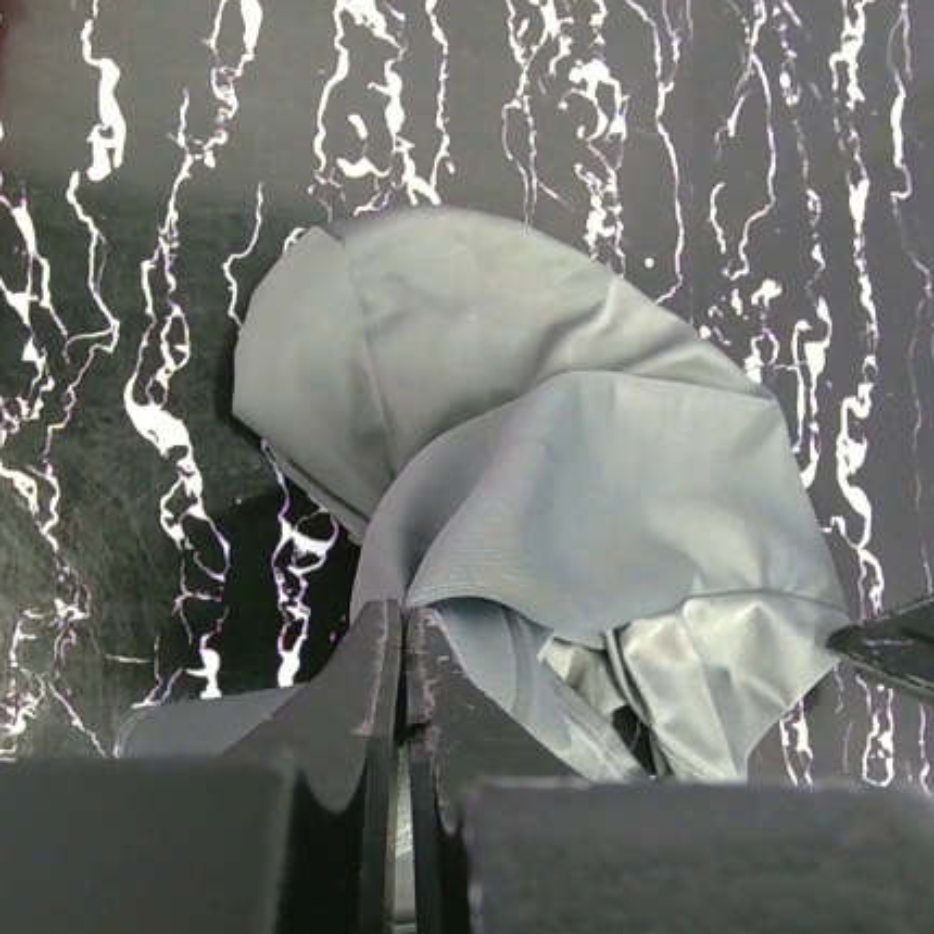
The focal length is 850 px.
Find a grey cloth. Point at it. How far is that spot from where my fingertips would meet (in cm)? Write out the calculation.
Where the fingertips would meet: at (407, 632), depth ~ 14.9 cm
Grey cloth: at (557, 472), depth ~ 37.4 cm
Ahead = object depth - fingertip depth = 37.4 - 14.9 = 22.5 cm
Right of the fingertips ~ 6.3 cm
Down from the fingertips ~ -4.1 cm
Distance = sqrt(ahead**2 + right**2 + down**2) = sqrt(22.5**2 + 6.3**2 + (-4.1)**2) = 23.7 cm
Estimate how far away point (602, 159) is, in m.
0.44
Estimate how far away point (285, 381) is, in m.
0.35
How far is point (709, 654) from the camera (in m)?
0.41
